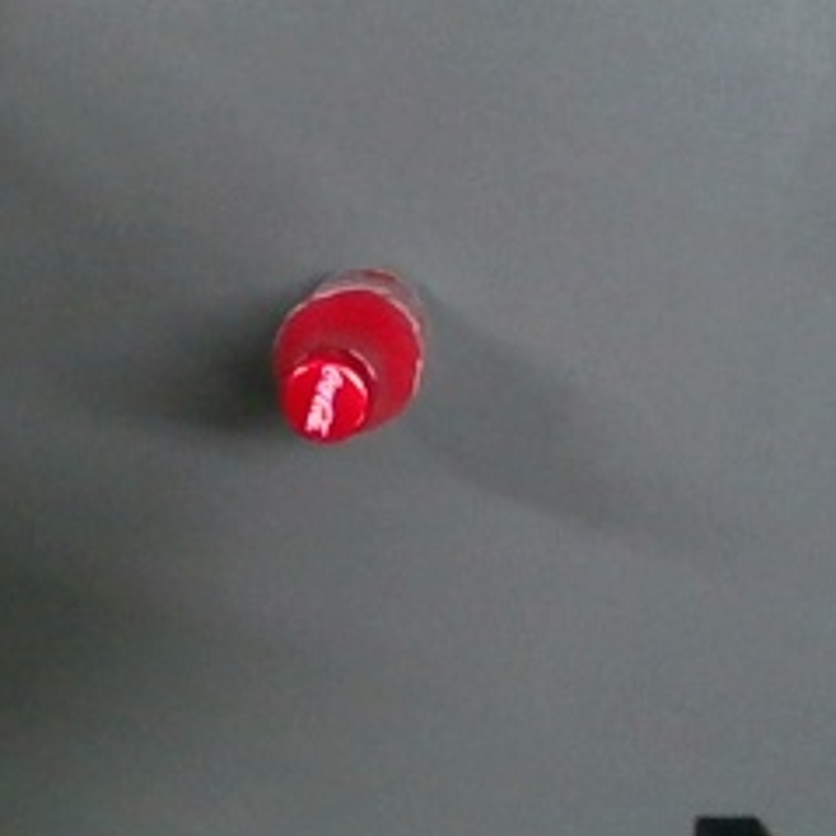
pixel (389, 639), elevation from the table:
0.000 m
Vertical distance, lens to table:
0.584 m
